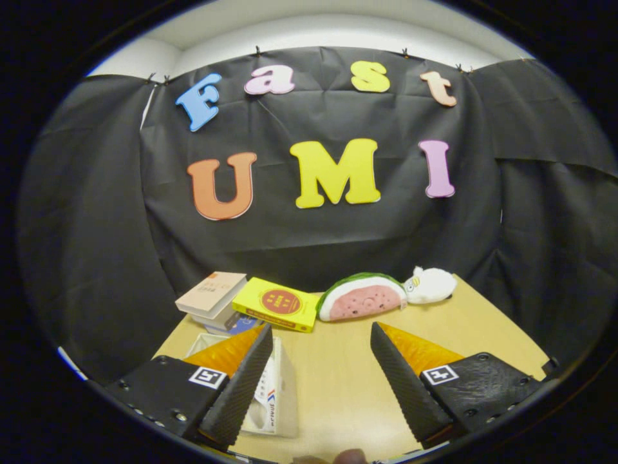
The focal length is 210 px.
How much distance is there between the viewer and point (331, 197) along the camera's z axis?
817 millimetres

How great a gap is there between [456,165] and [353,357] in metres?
1.002

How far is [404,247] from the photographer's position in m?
0.852

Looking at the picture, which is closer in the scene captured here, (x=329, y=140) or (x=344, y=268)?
(x=329, y=140)

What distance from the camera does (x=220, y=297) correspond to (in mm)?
597

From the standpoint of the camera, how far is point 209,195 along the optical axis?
829 mm

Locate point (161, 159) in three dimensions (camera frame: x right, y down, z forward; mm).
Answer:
(-741, -410, 763)

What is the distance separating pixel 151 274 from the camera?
77.6 centimetres

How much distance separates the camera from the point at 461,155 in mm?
745

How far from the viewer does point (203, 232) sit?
0.861 meters

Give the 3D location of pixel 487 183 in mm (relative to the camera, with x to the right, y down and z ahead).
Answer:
(931, -301, 754)

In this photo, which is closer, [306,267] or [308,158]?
[308,158]

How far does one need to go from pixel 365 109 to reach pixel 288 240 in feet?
2.412

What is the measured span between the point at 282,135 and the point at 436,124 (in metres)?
0.721

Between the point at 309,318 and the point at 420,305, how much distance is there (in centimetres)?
38.8

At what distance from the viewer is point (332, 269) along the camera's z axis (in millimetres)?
874

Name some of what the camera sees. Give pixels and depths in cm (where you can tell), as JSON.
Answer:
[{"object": "small white plush toy", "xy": [430, 285], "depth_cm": 57.9}, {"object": "flat yellow box", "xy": [277, 302], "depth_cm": 61.1}, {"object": "white box", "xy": [279, 394]}, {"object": "watermelon-slice plush", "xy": [361, 298], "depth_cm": 57.3}, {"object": "light wooden table", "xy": [345, 386], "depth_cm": 32.9}]
